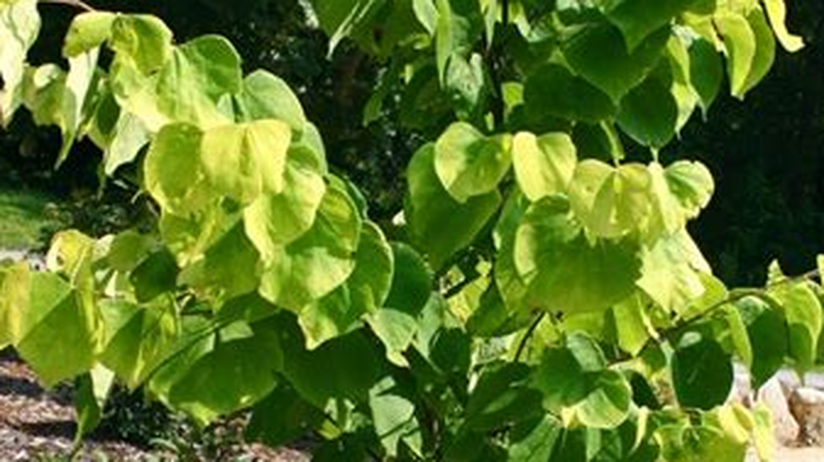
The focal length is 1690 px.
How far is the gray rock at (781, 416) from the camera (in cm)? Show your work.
Endpoints: (775, 377), (781, 446)
True span ≈ 40.2 cm
Span in the image = √((781 - 775)² + (446 - 377)²) = 69 px
Distance = focal length · true span / span in the image = 1690 · 40.2 / 69 = 984.6 cm
